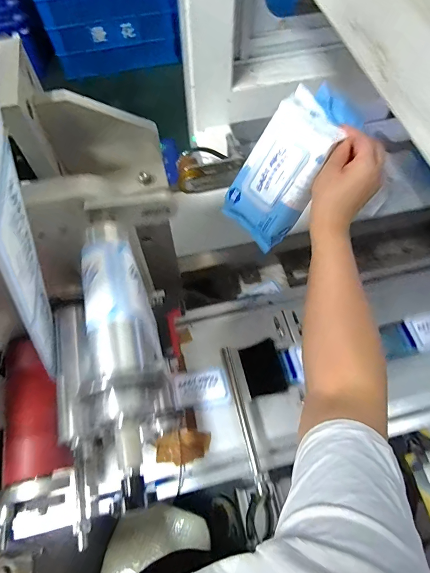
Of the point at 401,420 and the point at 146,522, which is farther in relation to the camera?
the point at 146,522

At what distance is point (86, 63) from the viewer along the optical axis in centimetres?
231.2

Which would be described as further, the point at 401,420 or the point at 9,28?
the point at 9,28

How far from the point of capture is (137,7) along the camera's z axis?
7.010ft

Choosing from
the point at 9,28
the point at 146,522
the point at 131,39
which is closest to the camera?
the point at 146,522

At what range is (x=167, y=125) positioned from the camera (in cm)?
267.4

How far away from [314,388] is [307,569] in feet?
0.63

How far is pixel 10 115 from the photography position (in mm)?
312

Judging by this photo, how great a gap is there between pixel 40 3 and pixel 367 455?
267.8cm

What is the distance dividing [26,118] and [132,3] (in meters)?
2.37

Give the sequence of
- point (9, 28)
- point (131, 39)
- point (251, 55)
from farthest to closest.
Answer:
point (131, 39) → point (9, 28) → point (251, 55)

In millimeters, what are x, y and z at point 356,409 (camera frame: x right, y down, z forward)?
(138, 120, 348)

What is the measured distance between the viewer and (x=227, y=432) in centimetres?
51.8

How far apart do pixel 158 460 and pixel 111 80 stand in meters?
2.61

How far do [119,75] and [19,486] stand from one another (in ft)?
8.72

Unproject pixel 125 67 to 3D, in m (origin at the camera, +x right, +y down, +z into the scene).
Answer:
(-0.597, -1.463, 2.374)

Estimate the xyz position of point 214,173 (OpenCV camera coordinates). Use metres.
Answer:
(-0.001, -0.237, 0.751)

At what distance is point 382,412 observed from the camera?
350 millimetres

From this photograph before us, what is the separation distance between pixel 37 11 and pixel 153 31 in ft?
2.16

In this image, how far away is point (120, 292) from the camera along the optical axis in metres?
0.20

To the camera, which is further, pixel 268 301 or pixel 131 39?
pixel 131 39

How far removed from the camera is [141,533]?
1027 millimetres

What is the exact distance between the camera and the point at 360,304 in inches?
14.60
